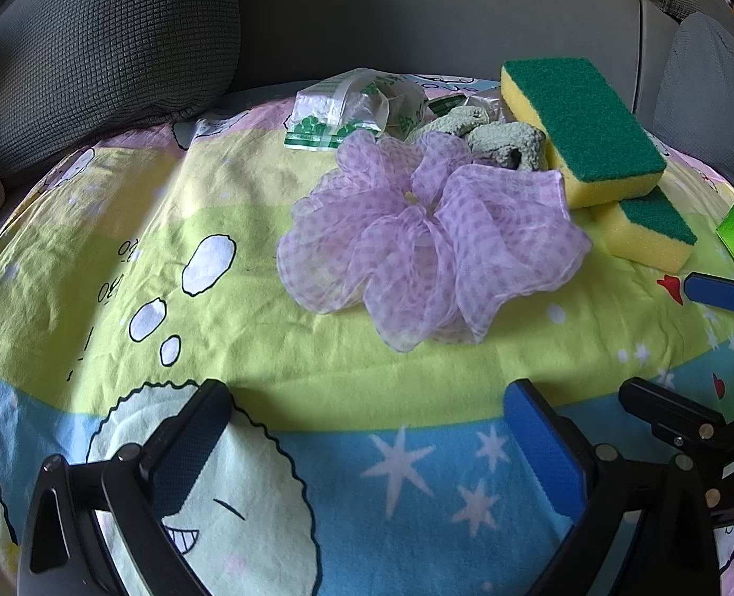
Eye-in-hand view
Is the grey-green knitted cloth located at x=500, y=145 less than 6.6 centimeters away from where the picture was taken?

No.

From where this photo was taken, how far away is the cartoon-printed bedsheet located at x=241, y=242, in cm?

15.1 centimeters.

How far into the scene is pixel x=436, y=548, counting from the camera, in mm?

77 millimeters.

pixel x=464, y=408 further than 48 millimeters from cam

Yes.

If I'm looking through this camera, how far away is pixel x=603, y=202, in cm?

12.9 centimeters.

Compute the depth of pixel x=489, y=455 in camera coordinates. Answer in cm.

9.5 centimeters.

